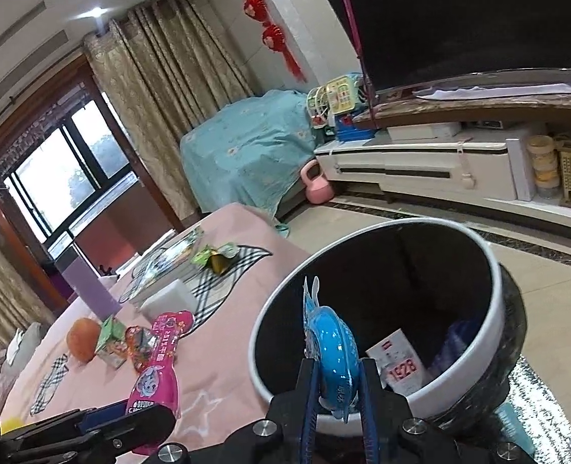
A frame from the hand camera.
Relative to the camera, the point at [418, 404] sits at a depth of 0.127 m.
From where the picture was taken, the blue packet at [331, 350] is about 0.105 m away.
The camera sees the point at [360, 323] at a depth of 0.322 m.
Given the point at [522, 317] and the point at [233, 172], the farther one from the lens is the point at [233, 172].
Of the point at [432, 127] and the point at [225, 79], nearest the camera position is the point at [432, 127].
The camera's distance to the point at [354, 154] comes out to 1.464 m.
